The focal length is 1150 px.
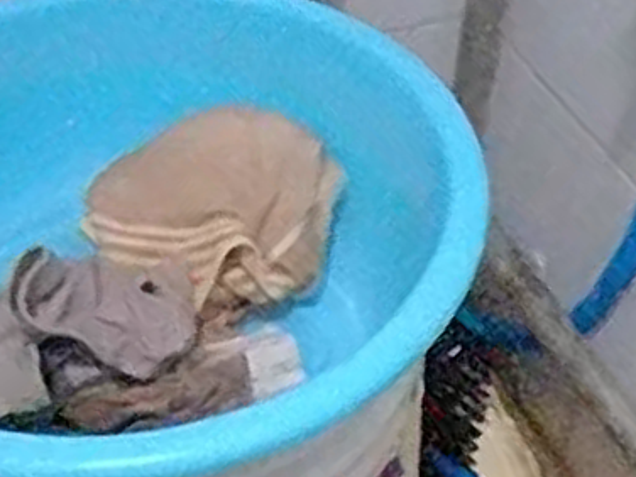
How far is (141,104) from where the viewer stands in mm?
674

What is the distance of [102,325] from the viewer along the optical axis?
52.9 centimetres

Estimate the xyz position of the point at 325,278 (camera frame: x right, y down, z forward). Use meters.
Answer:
(0.004, 0.022, 0.619)

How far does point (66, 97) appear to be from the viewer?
2.152 feet

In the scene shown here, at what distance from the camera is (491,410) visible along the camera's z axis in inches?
38.56

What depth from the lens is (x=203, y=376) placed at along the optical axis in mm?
543

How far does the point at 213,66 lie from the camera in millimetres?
675

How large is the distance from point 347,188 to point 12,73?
7.67 inches

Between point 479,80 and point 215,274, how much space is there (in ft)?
1.108

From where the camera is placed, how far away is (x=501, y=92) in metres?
0.843

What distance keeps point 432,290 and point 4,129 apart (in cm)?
27.9

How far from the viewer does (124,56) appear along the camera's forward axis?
0.661 m

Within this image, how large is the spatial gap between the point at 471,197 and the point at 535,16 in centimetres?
29.7

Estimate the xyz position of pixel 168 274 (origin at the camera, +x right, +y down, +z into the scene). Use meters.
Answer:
(-0.078, 0.019, 0.598)

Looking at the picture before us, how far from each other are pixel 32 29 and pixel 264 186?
0.506 feet

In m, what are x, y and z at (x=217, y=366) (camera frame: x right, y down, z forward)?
(-0.048, 0.061, 0.550)

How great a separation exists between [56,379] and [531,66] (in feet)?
1.407

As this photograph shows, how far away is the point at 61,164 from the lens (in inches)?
26.13
